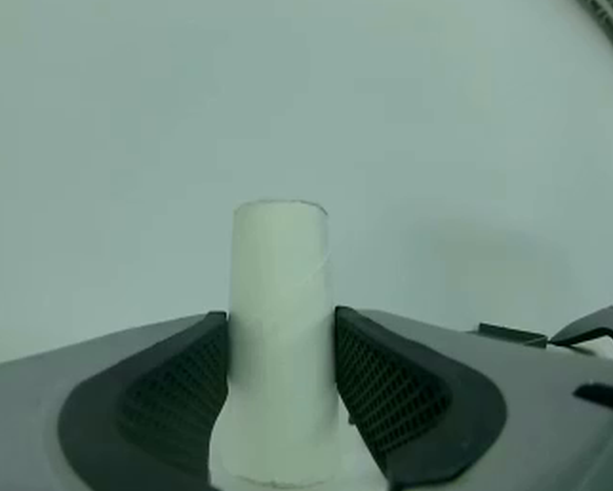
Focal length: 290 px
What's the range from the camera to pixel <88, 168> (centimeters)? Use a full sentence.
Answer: The camera sees pixel <88, 168> at a depth of 18.4 cm.
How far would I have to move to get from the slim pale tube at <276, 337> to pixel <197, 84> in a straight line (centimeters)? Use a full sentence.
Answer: The Euclidean distance from the slim pale tube at <276, 337> to pixel <197, 84> measures 21.7 cm.
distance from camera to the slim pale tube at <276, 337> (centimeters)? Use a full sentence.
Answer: The image puts the slim pale tube at <276, 337> at a depth of 11.3 cm.
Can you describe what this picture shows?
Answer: A white cylindrical object sits between the dark, textured fingers of a gripper, with a plain pale surface behind it.
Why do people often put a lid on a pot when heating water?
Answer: A lid traps heat, so the water boils faster.
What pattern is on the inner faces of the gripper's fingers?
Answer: A crisscross grid pattern
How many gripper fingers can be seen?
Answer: Two
